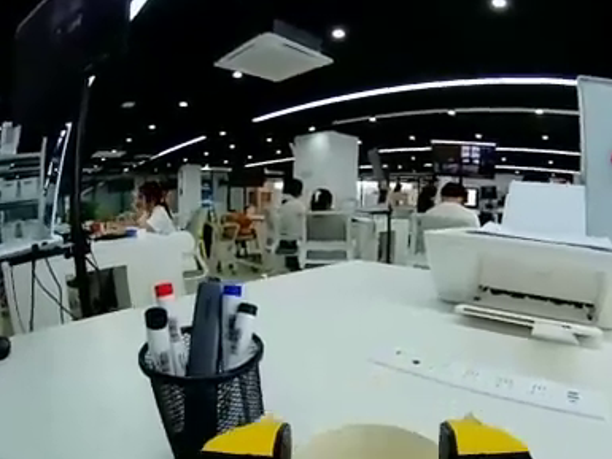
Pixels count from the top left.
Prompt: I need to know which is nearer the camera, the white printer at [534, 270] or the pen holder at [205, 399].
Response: the pen holder

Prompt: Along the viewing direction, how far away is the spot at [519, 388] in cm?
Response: approx. 28.3 centimetres

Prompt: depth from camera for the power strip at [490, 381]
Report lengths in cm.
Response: approx. 30.8 centimetres

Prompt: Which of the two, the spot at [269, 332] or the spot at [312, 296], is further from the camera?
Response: the spot at [312, 296]

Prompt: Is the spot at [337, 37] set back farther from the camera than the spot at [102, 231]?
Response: yep

